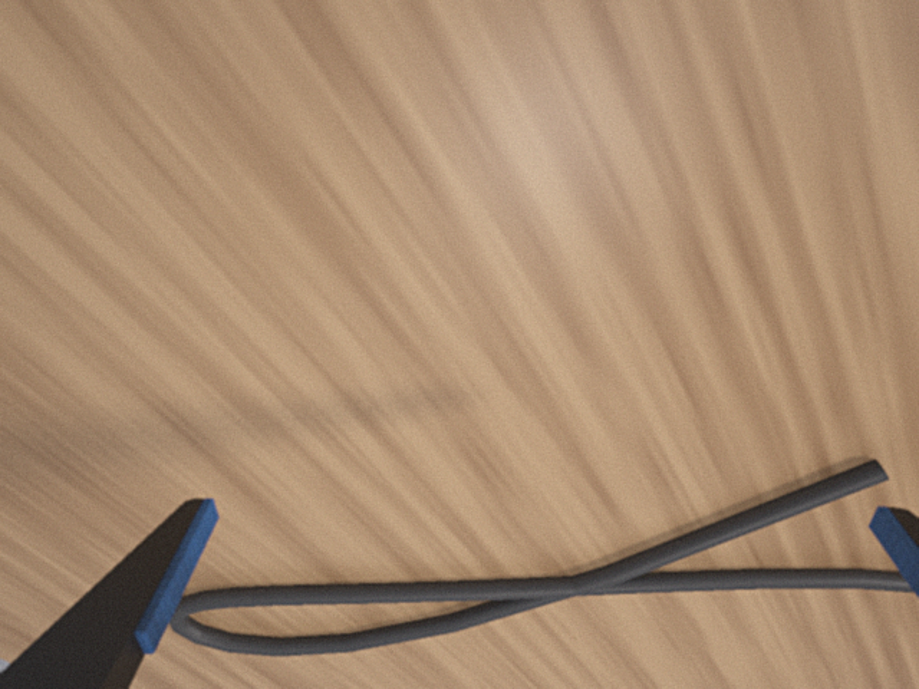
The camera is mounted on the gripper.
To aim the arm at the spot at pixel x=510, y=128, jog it 0.005 m left and 0.052 m up.
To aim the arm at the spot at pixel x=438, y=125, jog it 0.018 m left and 0.052 m up.
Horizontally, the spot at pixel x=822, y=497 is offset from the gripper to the right.
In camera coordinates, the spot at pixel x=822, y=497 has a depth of 0.153 m.
